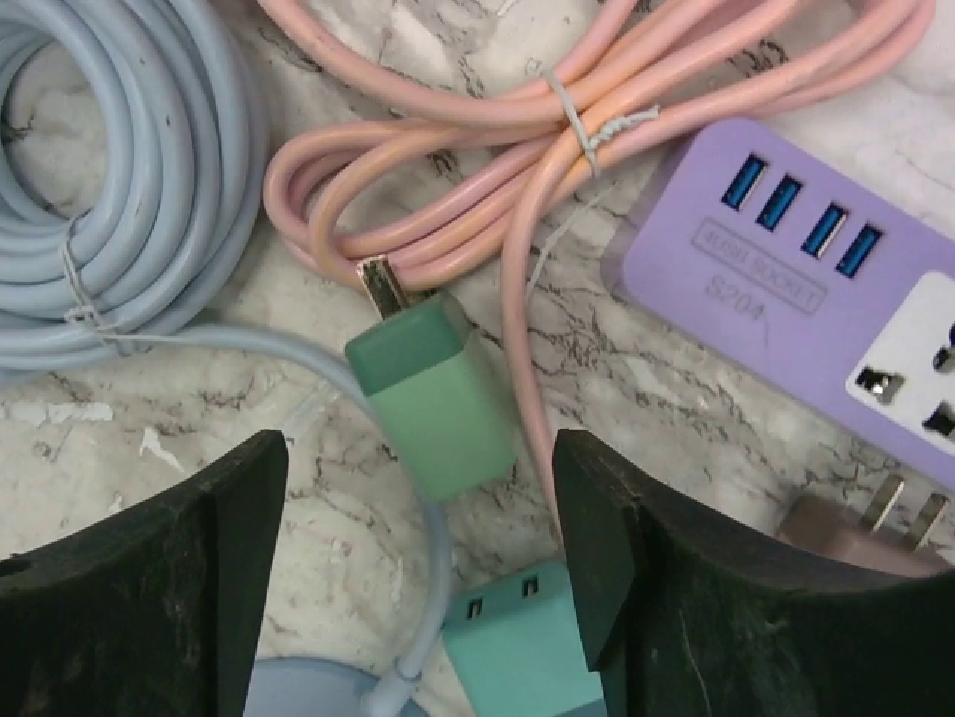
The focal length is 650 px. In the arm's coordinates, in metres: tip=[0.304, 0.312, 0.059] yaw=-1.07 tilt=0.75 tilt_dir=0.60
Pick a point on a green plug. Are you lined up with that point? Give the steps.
Green plug: pixel (439, 396)
Spot straight below the gripper: (424, 437)
Offset right in the picture ≈ 0.003 m
Offset up in the picture ≈ 0.010 m
Picture right, in the arm's axes = (cos(yaw), sin(yaw)) = (cos(-1.07), sin(-1.07)) = (0.480, -0.877)
Picture up, in the arm's axes = (-sin(yaw), cos(yaw)) = (0.877, 0.480)
Move = offset right × picture right + offset up × picture up = 0.003 × (0.480, -0.877) + 0.010 × (0.877, 0.480) = (0.010, 0.002) m
Goal = tip + move = (0.304, 0.312) + (0.010, 0.002) = (0.314, 0.314) m
Distance to move = √(0.010² + 0.002²) = 0.010 m
Lined up (within 0.02 m)? 0.010 < 0.02, so yes
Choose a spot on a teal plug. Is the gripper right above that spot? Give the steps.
Teal plug: pixel (509, 631)
Spot straight below the gripper: (424, 437)
Offset right in the picture ≈ 0.020 m
Offset up in the picture ≈ -0.059 m
Picture right, in the arm's axes = (cos(yaw), sin(yaw)) = (cos(-1.07), sin(-1.07)) = (0.480, -0.877)
Picture up, in the arm's axes = (-sin(yaw), cos(yaw)) = (0.877, 0.480)
Move = offset right × picture right + offset up × picture up = 0.020 × (0.480, -0.877) + (-0.059) × (0.877, 0.480) = (-0.042, -0.046) m
Goal = tip + move = (0.304, 0.312) + (-0.042, -0.046) = (0.262, 0.266) m
Distance to move = √((-0.042)² + (-0.046)²) = 0.062 m
Lined up (within 0.02 m)? 0.062 ≥ 0.02, so no
